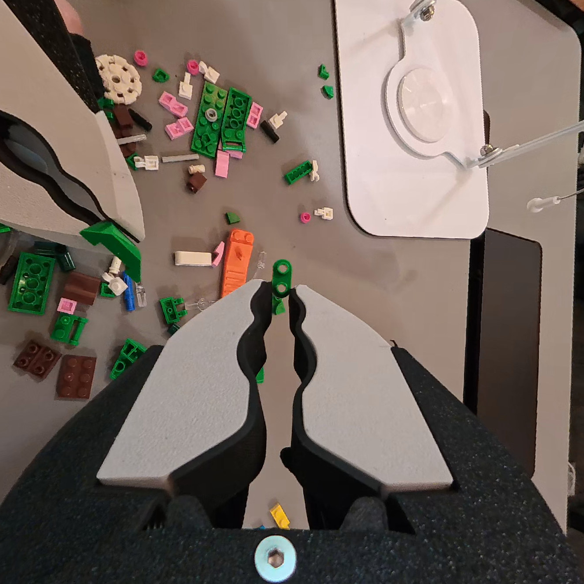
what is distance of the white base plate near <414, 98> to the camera Around 31.6 centimeters.
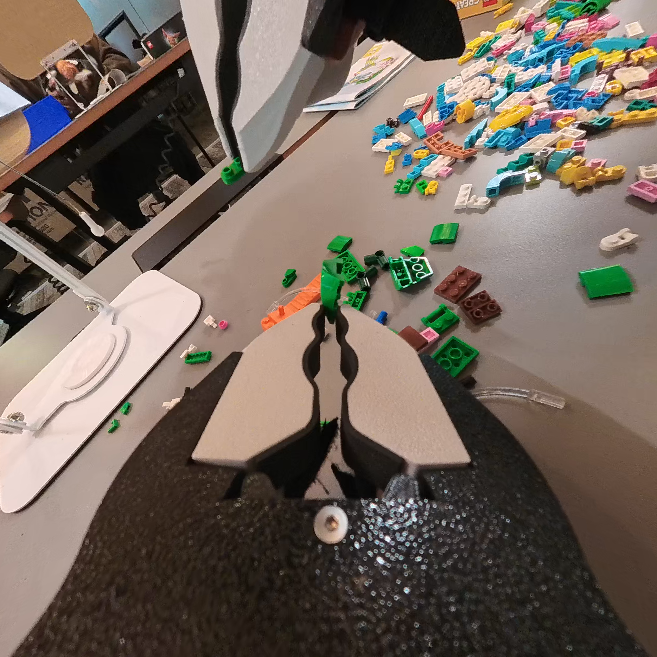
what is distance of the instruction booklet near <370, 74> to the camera Around 43.0 centimeters.
